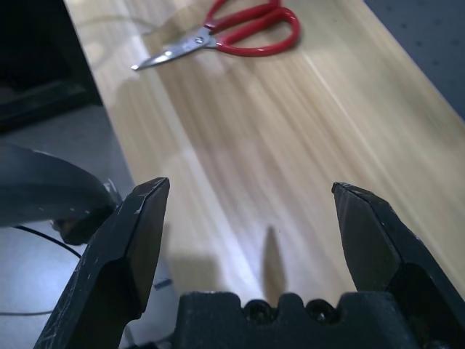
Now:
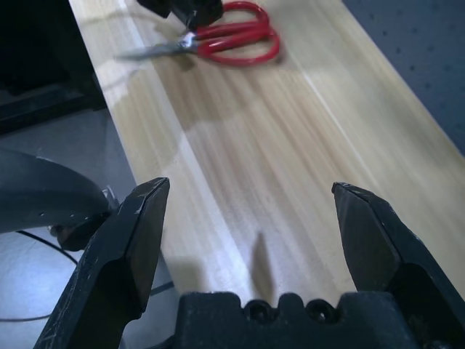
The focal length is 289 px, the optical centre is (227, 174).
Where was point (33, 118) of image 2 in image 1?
[36, 115]
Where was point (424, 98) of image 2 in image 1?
[432, 75]
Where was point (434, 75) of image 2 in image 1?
[442, 49]
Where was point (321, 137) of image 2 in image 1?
[322, 120]
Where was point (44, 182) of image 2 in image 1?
[42, 176]
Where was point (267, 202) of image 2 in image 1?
[266, 188]
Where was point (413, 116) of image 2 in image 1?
[420, 95]
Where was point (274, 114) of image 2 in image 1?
[272, 97]
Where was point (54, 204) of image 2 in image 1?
[53, 198]
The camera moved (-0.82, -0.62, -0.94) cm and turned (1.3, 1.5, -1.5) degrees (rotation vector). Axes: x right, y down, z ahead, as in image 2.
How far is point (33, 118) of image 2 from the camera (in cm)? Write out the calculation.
Match in image 1: (36, 115)
Lens distortion: small
With the camera's turn undone = (36, 115) rotated by (-1.3, -1.5, 1.5) degrees = (27, 116)
Shift in x = 27 - 33 = -6 px, too small to triangulate
Estimated depth ≈ 84.3 cm
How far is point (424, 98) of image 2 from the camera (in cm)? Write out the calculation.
Match in image 1: (432, 75)
Lens distortion: small
With the camera's turn undone = (432, 75) rotated by (-1.3, -1.5, 1.5) degrees = (422, 89)
Shift in y = 89 - 98 = -9 px, too small to triangulate
Estimated depth ≈ 28.4 cm
